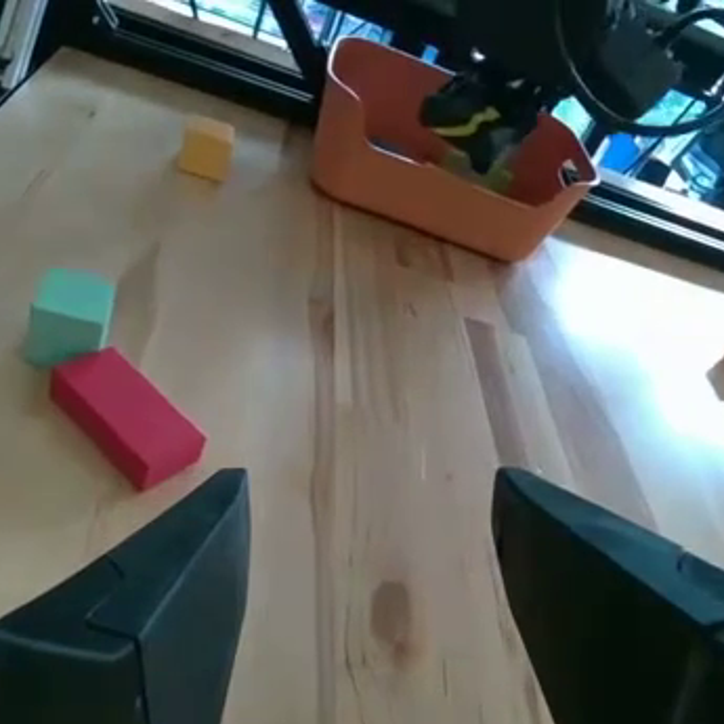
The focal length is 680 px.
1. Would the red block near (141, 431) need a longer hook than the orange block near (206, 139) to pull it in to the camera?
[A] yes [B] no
B
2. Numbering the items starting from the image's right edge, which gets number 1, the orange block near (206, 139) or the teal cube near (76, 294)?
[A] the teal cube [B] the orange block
B
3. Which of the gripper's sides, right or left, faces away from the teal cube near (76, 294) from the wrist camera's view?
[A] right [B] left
A
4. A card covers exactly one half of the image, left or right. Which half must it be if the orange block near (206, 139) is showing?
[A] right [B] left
A
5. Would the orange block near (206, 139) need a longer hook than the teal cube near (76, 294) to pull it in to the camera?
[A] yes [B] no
A
